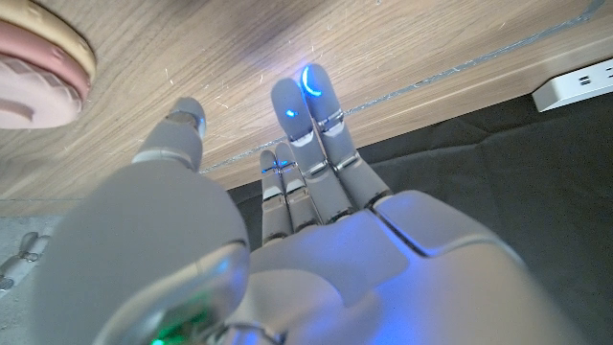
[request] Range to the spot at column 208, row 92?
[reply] 0.257 m
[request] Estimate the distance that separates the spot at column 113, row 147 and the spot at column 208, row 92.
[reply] 0.209 m
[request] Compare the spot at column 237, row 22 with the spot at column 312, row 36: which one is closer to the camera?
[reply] the spot at column 237, row 22
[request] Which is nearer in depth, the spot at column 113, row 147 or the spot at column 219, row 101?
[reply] the spot at column 219, row 101
